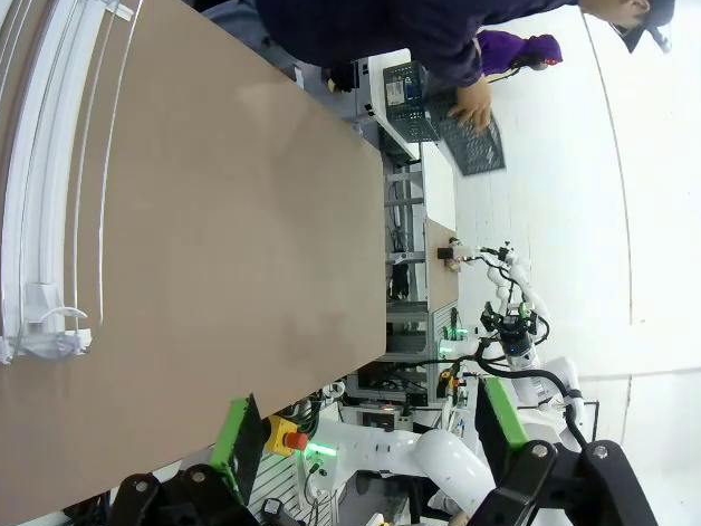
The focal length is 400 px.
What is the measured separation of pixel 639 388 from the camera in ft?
11.809

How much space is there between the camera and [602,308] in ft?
12.819

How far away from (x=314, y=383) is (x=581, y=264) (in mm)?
4271

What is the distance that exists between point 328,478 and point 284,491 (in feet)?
0.446

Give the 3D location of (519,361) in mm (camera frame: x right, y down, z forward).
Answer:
(457, 262, 1003)

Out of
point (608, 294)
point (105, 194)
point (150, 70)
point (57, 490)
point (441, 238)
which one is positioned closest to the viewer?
point (57, 490)

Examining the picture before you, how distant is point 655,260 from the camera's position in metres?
3.658

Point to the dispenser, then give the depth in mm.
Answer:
(42, 164), 286 mm

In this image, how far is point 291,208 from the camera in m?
0.710

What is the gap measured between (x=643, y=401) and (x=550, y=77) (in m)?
4.094

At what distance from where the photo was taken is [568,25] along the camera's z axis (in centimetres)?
423.7

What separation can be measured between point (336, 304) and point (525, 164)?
14.238 ft

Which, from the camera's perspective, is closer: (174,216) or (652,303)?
(174,216)

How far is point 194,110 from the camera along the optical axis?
0.484 metres

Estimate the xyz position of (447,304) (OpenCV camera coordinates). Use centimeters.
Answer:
(81.6, 34.5, 332.6)

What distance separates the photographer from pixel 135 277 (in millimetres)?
398

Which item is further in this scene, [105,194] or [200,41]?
[200,41]

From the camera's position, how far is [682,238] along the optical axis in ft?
11.522
